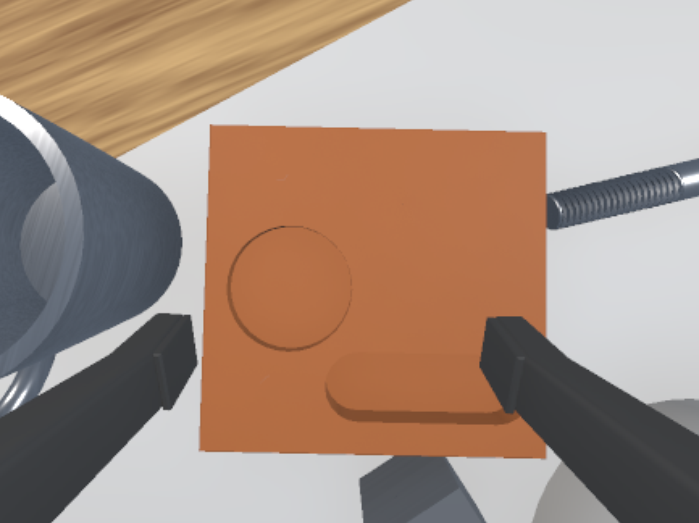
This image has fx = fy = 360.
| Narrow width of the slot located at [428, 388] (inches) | 1.0 inches |
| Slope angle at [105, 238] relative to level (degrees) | 87 degrees |
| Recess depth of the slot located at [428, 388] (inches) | 0.4 inches |
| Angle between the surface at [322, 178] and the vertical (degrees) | 90 degrees |
